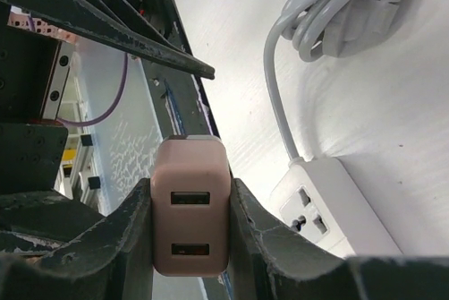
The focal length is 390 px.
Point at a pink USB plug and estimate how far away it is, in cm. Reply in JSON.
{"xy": [190, 180], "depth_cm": 12.1}
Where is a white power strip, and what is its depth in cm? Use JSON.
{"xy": [319, 204], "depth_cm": 22.8}
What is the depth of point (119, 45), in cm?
15.8
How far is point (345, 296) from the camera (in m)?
0.036
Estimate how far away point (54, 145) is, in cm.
21.4
